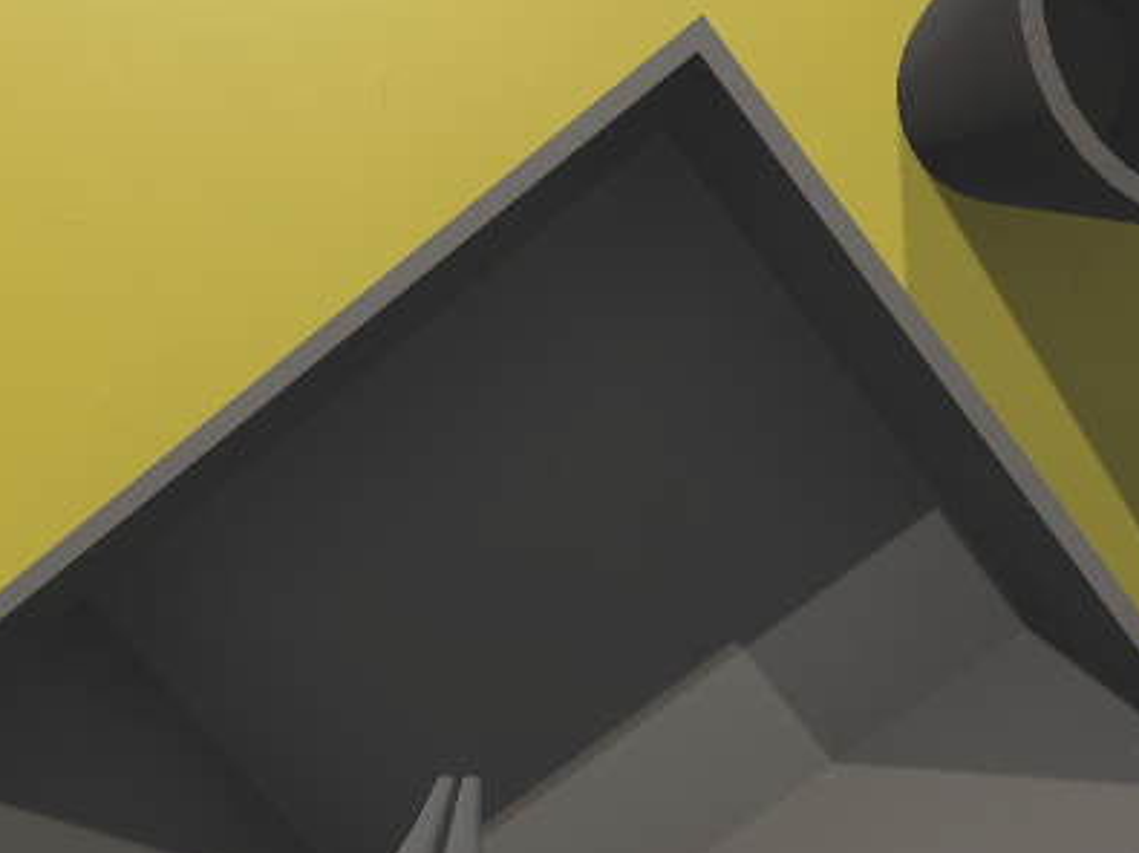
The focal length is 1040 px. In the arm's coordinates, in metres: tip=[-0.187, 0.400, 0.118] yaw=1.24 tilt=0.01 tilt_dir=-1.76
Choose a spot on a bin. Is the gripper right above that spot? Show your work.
Bin: pixel (583, 638)
Where the gripper would land: (520, 588)
Gap right in the image ≈ 0.016 m
Gap up in the image ≈ -0.013 m
Image right, in the arm's axes = (cos(yaw), sin(yaw)) = (cos(1.24), sin(1.24)) = (0.325, 0.946)
Image up, in the arm's axes = (-sin(yaw), cos(yaw)) = (-0.946, 0.325)
Move = gap right × image right + gap up × image up = 0.016 × (0.325, 0.946) + (-0.013) × (-0.946, 0.325) = (0.017, 0.011) m
Target = tip + move = (-0.187, 0.400) + (0.017, 0.011) = (-0.170, 0.411) m
Distance to move = √(0.017² + 0.011²) = 0.02025 m
Lined up (within 0.02 m)? 0.02025 ≥ 0.02, so no
